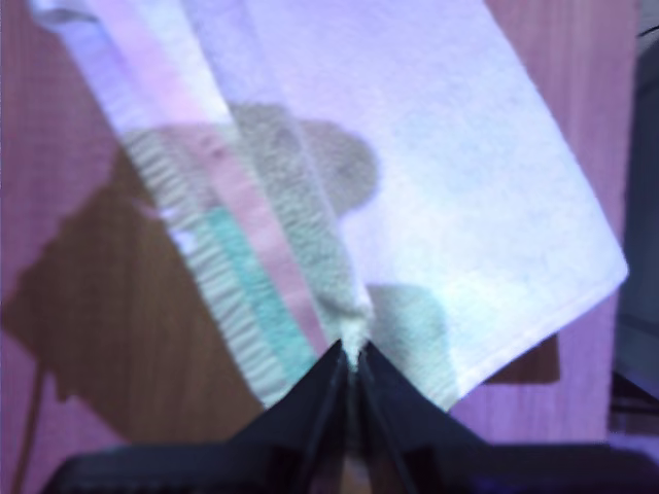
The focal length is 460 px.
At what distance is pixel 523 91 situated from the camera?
6.53 inches

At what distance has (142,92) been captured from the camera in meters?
0.175

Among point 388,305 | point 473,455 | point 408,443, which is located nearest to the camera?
point 473,455

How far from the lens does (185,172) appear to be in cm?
17.5

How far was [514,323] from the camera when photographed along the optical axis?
6.41 inches

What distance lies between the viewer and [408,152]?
0.165 metres

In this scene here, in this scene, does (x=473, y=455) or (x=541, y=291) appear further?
(x=541, y=291)

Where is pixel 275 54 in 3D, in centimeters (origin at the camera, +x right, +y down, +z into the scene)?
(-2.2, -7.1, 16.7)

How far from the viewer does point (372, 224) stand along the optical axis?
0.166 m

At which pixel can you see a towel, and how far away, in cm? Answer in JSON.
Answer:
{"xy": [444, 155], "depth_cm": 16.5}

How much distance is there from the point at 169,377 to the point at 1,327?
0.071 m

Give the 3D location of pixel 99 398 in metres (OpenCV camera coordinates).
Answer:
(-0.092, 0.057, 0.182)

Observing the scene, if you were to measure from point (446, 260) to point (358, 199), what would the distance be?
0.124 ft

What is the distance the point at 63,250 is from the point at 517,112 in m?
0.179

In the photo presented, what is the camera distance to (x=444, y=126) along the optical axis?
165mm

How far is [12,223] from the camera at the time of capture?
18.6 cm

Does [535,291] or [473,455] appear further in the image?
[535,291]

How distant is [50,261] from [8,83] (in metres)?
0.074
